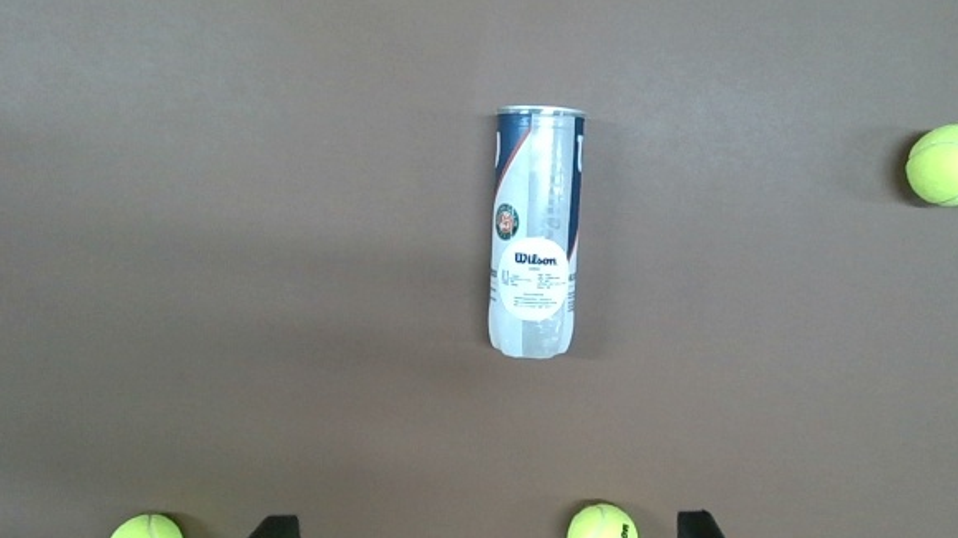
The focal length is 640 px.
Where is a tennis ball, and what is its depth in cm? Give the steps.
Position in the image: (955, 162)
Endpoints: (953, 124), (953, 205)
Apparent span = 205 - 124 = 81 px
True span ≈ 6.5 cm
Distance = focal length × true span / apparent span = 640 × 6.5 / 81 = 51.4 cm
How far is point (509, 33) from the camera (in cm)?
56.4
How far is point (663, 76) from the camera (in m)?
0.561
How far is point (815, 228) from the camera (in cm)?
57.3
